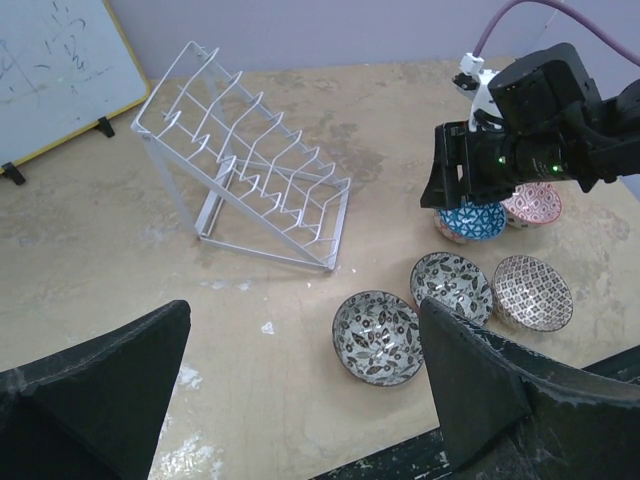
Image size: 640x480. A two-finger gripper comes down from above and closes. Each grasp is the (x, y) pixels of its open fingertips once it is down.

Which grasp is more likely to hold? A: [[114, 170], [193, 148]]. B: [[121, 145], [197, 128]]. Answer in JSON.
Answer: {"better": "B", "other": "slips"}

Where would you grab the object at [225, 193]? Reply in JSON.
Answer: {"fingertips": [[183, 126], [185, 152]]}

